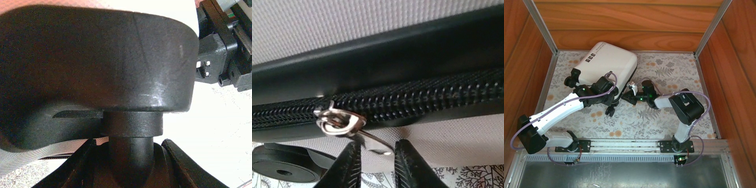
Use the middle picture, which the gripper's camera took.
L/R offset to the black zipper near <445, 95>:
right by 0.017m
